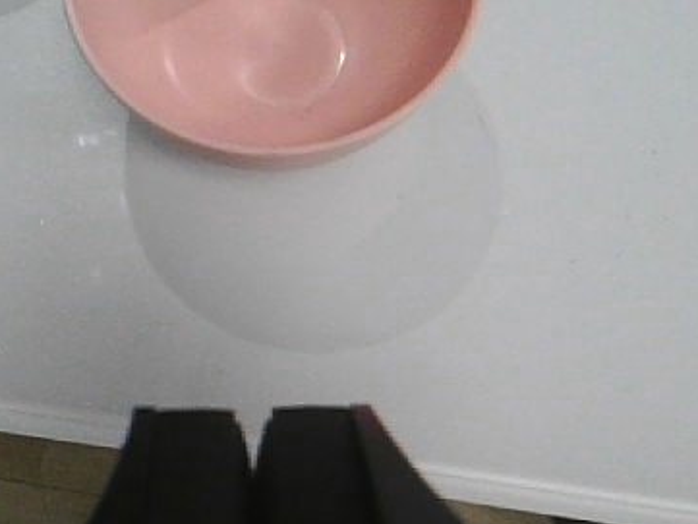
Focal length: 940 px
Does point (532, 246) fall at a range of less than 26 in from the camera? Answer yes or no.
Answer:
Yes.
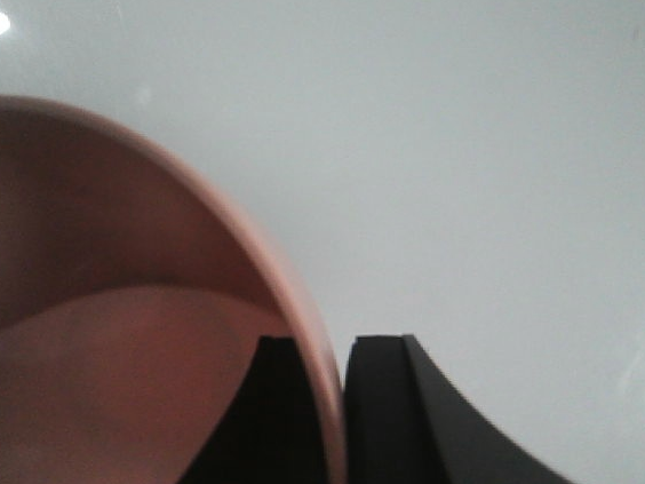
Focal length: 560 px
Does point (117, 23) fall at a range of less than 20 in from the camera? Answer yes or no.
Answer:
Yes.
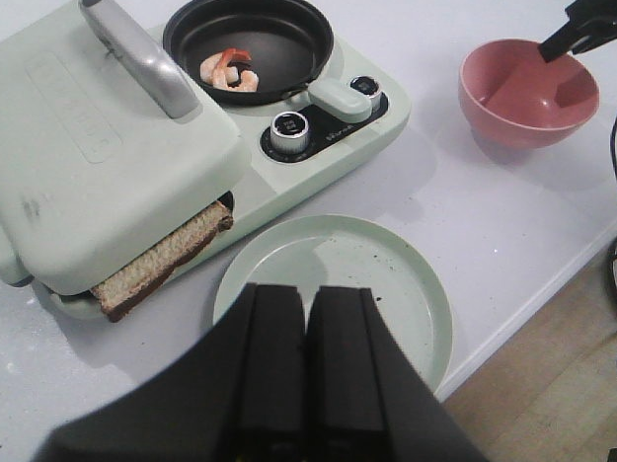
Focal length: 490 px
Does point (229, 257) fall at a range of less than 9 in from the camera? Answer yes or no.
Answer:
No.
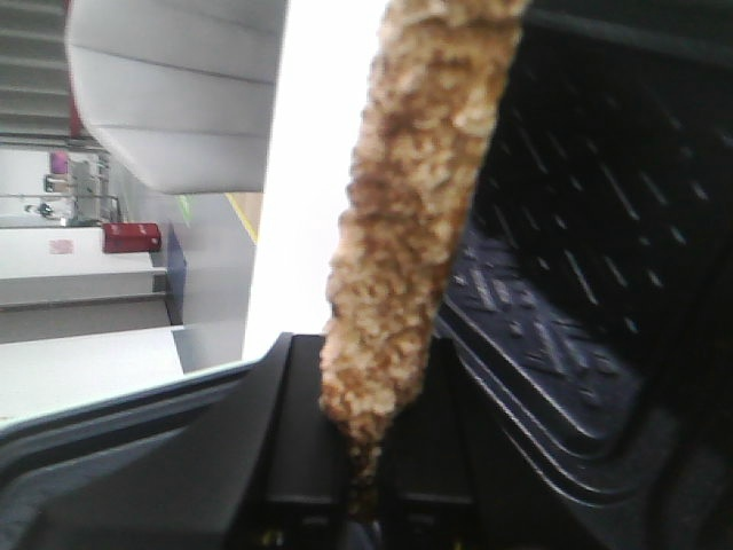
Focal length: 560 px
Does point (225, 494) fall at a range of less than 1.5 in from the camera? Answer yes or no.
Answer:
No.
